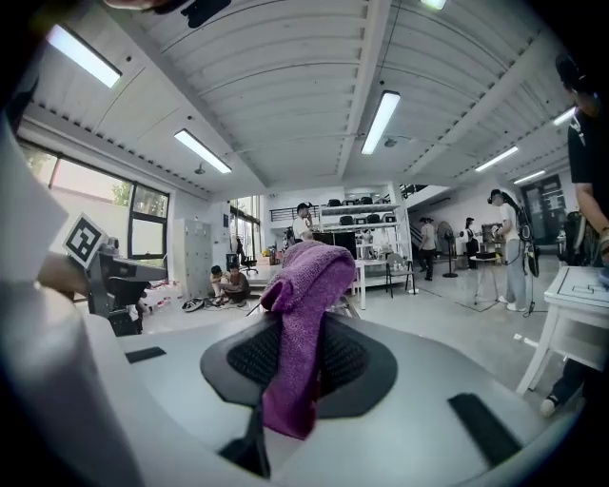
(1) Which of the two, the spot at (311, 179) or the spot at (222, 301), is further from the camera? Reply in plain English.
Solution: It's the spot at (311, 179).
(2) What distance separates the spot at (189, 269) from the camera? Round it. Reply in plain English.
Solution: It's roughly 267 cm from the lens.
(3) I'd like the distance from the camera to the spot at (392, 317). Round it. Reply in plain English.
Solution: Approximately 166 cm.
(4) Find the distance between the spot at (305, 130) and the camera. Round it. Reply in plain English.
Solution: Somewhere near 198 cm.
